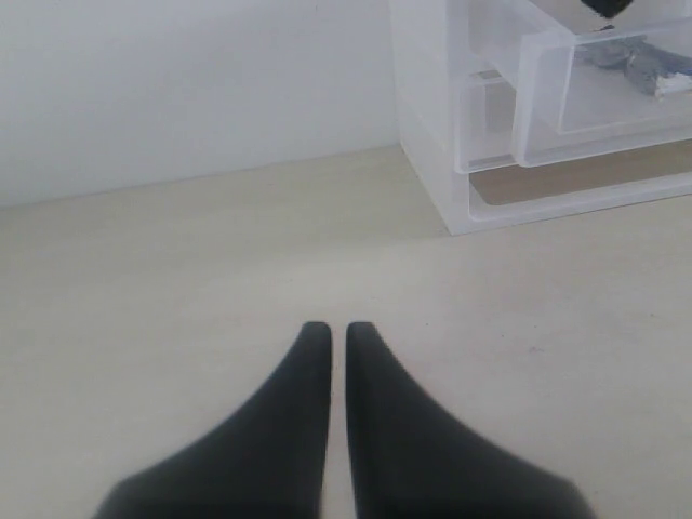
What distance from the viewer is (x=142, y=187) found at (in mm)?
670

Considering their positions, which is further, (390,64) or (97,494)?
(390,64)

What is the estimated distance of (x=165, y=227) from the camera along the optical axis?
57.9cm

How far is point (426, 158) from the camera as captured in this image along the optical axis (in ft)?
1.755

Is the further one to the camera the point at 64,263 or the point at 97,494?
the point at 64,263

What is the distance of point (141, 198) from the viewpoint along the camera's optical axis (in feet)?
2.134

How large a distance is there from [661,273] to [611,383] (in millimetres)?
126

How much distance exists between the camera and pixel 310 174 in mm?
640

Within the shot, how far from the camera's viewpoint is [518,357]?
1.178 feet

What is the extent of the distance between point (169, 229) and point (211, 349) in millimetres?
210

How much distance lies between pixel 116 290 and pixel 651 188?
49.8 cm

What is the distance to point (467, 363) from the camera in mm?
360

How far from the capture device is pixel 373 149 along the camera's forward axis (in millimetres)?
667

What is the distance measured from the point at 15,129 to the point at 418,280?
0.484m

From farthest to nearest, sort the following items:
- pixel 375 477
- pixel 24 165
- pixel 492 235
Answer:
pixel 24 165 → pixel 492 235 → pixel 375 477

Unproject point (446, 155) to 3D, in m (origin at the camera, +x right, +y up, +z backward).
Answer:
(0.088, 0.069, -0.458)

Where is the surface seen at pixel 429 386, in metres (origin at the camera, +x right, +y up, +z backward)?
(0.056, -0.098, -0.348)

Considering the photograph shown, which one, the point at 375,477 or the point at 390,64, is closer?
the point at 375,477

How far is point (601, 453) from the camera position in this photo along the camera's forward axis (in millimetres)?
294

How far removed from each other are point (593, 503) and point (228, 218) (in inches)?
16.64

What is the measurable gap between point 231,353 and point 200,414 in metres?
0.055

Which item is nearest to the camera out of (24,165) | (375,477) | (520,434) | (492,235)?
(375,477)

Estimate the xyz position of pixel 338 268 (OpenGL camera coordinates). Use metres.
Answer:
(-0.004, -0.029, -0.471)
